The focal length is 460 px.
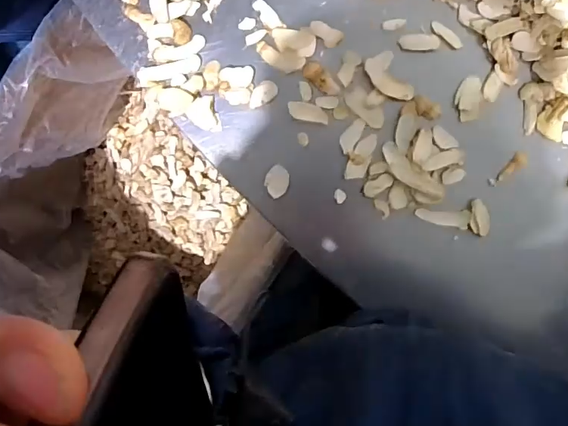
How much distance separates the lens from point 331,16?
1.245 feet

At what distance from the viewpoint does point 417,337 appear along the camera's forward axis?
11.02 inches

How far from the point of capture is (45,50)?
1.709 ft

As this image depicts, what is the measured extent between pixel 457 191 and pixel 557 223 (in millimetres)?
110

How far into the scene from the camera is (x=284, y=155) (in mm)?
396

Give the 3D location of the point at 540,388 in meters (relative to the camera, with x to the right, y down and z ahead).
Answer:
(0.147, 0.114, 0.237)

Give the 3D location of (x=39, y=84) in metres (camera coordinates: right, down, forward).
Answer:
(-0.361, -0.163, 0.582)

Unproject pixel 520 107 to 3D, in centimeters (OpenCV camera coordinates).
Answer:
(21.6, -9.5, 37.8)

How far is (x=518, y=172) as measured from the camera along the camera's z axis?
0.39m

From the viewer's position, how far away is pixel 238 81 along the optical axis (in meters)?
0.39

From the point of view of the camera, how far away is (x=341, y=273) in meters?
0.41

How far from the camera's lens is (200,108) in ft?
1.29

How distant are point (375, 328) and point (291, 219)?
0.14 metres

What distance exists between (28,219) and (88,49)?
0.28 meters

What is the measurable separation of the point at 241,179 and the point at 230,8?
6.04 inches

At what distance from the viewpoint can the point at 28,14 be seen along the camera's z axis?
0.61 m
